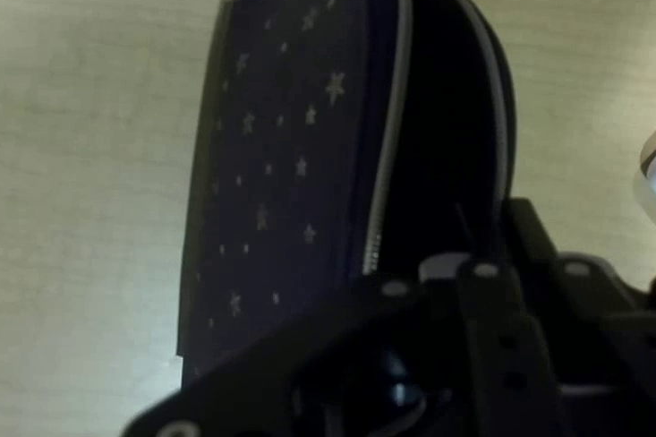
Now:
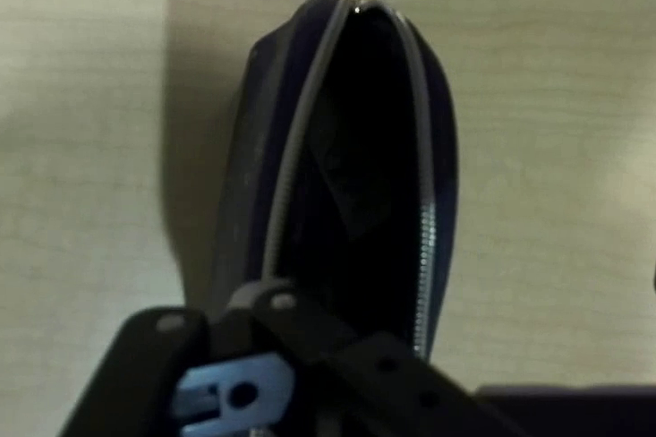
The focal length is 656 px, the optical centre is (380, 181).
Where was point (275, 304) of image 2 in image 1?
on the gripper
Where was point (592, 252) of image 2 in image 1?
[556, 207]
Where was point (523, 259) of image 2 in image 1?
hidden
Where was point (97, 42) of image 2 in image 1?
out of view
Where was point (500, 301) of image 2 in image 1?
hidden
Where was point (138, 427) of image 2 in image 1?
on the gripper
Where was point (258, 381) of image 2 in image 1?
on the gripper
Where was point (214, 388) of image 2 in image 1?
on the gripper
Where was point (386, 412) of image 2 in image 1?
on the gripper
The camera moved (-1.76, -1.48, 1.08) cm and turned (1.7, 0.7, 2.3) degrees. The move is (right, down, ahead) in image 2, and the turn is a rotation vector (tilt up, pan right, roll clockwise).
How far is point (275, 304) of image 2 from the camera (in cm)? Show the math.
Same point in image 1: it moves with the camera, so can't triangulate
Estimated depth ~ 11.6 cm
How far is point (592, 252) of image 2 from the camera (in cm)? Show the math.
Same point in image 1: (556, 207)
Lens distortion: small
Without the rotation = (556, 207) rotated by (-1.7, -0.7, -2.3) degrees = (549, 219)
Shift in x = 549 - 592 = -43 px
Pixels from centre = 549 - 380 = 169 px
Depth = (focal length * move right - pixels from centre * move ahead) / shift = (656 * (-1.76) - 169 * 1.08) / (-43) = (-1154.56 - 182.52) / (-43) = -1337.08 / (-43) = 31.1 cm
